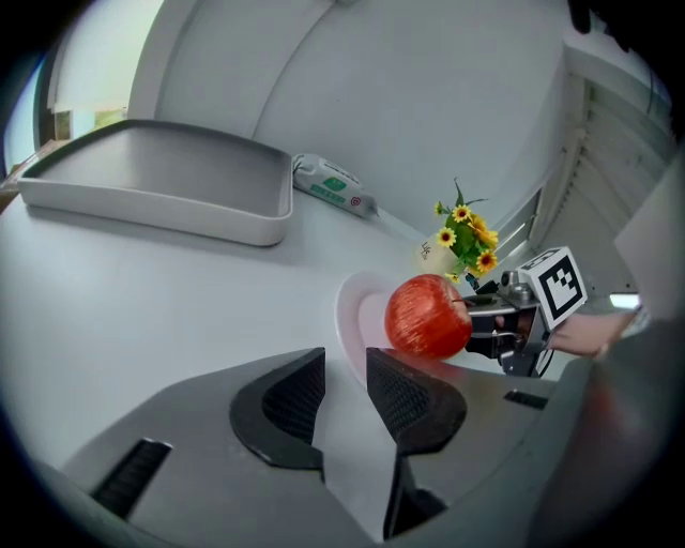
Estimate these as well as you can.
What's the distance between the apple at pixel (428,316) and pixel (227,321)?
[a] 144 mm
[b] 272 mm
a
What's the range from the camera to pixel (404,407)?
[a] 151 mm
[b] 66 mm
[c] 230 mm
[d] 100 mm
b
Pixel (373,363) or pixel (243,354), farther from camera?
[a] pixel (373,363)
[b] pixel (243,354)
a
